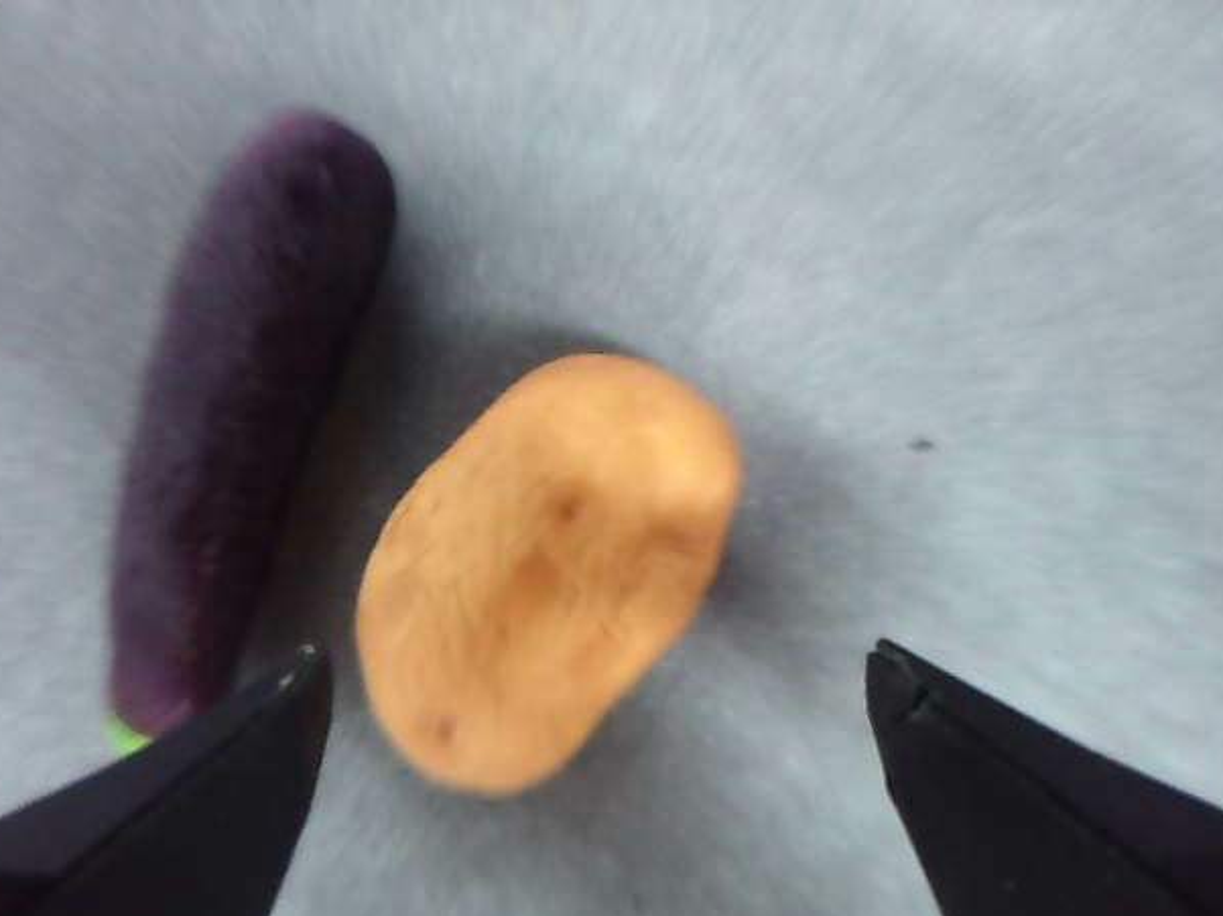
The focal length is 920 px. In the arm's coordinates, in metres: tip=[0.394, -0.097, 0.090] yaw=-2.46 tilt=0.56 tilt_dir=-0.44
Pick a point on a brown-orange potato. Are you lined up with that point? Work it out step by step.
Brown-orange potato: pixel (545, 569)
Where the gripper would land: (701, 654)
Gap right in the image ≈ -0.019 m
Gap up in the image ≈ 0.017 m
Image right, in the arm's axes = (cos(yaw), sin(yaw)) = (cos(-2.46), sin(-2.46)) = (-0.777, -0.630)
Image up, in the arm's axes = (-sin(yaw), cos(yaw)) = (0.630, -0.777)
Move = gap right × image right + gap up × image up = -0.019 × (-0.777, -0.630) + 0.017 × (0.630, -0.777) = (0.025, -0.001) m
New position = tip + move = (0.394, -0.097) + (0.025, -0.001) = (0.419, -0.098) m
Length of the move = √(0.025² + (-0.001)²) = 0.025 m
Lined up (within 0.02 m)? 0.025 ≥ 0.02, so no
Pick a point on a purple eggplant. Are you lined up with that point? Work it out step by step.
Purple eggplant: pixel (244, 405)
Where the gripper would land: (701, 654)
Gap right in the image ≈ -0.096 m
Gap up in the image ≈ 0.056 m
Image right, in the arm's axes = (cos(yaw), sin(yaw)) = (cos(-2.46), sin(-2.46)) = (-0.777, -0.630)
Image up, in the arm's axes = (-sin(yaw), cos(yaw)) = (0.630, -0.777)
Move = gap right × image right + gap up × image up = -0.096 × (-0.777, -0.630) + 0.056 × (0.630, -0.777) = (0.110, 0.017) m
New position = tip + move = (0.394, -0.097) + (0.110, 0.017) = (0.504, -0.080) m
Length of the move = √(0.110² + 0.017²) = 0.111 m
Lined up (within 0.02 m)? 0.111 ≥ 0.02, so no
